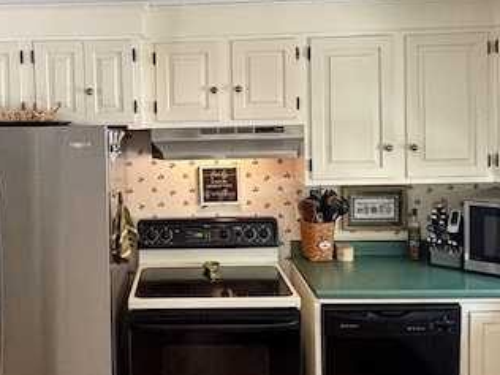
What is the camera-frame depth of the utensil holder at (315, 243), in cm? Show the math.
Opposite edges: (317, 221), (317, 262)
Physical span across the line of sight ≈ 21.4 cm
Span in pixels = 262 − 221 = 41 px
Focal length ≈ 610 px
Distance = focal length × physical span / span in pixels = 610 × 21.4 / 41 = 318.4 cm
